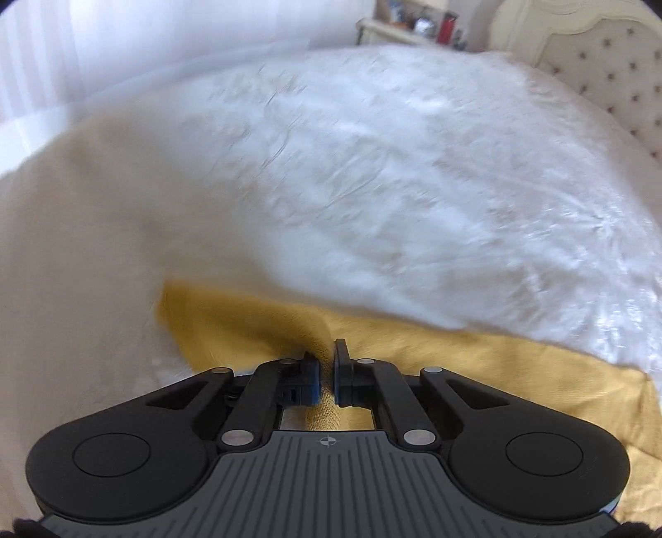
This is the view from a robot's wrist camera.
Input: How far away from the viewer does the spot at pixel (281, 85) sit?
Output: 264 mm
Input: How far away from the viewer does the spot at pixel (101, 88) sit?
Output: 574 mm
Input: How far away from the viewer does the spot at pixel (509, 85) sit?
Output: 585 mm
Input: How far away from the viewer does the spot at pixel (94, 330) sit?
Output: 118 mm
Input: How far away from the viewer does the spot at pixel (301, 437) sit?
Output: 61 mm
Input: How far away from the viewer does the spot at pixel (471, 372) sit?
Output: 175 mm
